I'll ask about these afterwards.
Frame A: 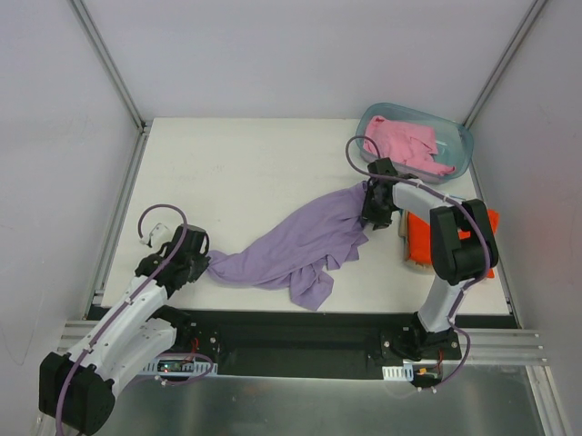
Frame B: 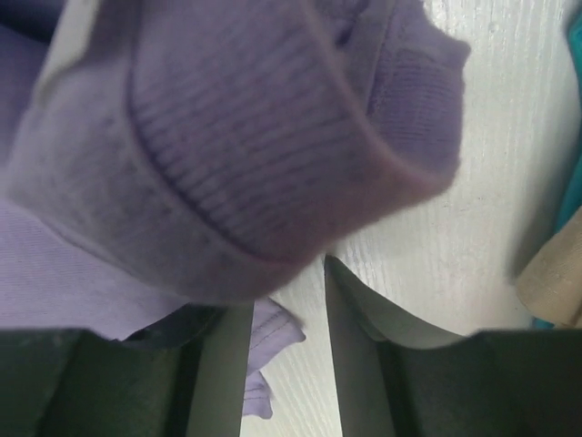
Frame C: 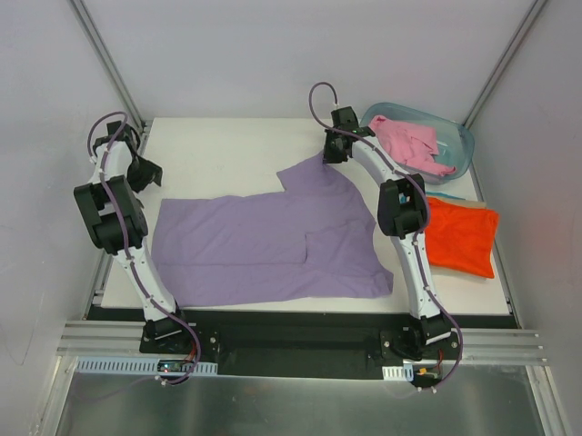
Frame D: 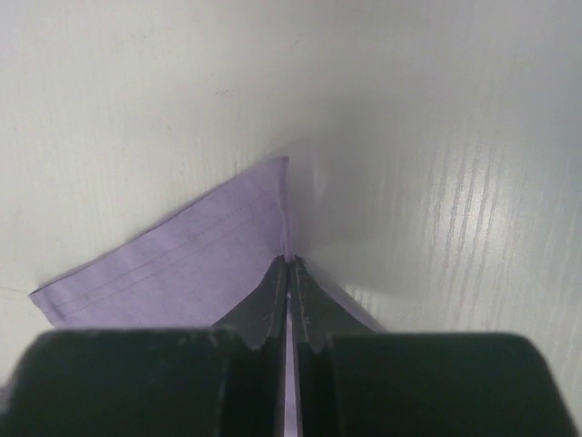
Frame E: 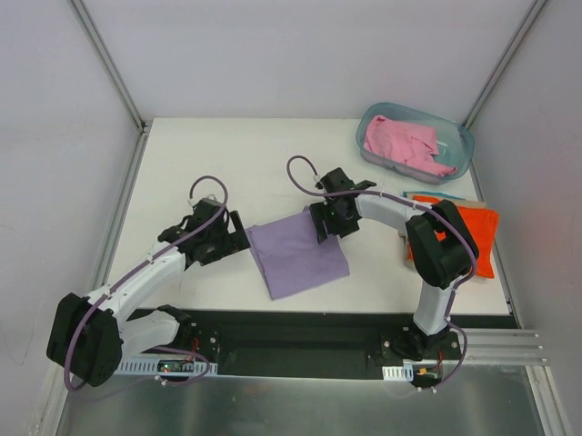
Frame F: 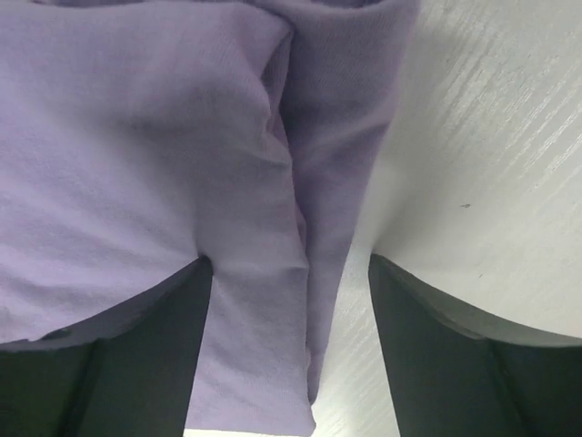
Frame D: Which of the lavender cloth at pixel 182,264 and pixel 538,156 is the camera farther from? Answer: the lavender cloth at pixel 182,264
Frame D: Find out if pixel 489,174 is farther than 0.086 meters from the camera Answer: yes
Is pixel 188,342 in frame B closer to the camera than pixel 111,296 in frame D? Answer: yes
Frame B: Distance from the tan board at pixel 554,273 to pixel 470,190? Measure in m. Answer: 0.04 meters
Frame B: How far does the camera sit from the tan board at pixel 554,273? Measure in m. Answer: 0.12 meters
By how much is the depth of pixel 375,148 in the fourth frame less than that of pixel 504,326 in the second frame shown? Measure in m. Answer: 0.03 meters
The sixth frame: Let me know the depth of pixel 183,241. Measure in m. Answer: 0.14 meters
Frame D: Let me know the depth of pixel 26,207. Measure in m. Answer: 0.19 meters
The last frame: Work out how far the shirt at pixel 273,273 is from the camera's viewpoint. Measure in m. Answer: 0.14 meters
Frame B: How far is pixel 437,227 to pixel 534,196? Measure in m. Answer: 0.04 meters
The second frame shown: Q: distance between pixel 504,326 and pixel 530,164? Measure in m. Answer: 0.09 meters
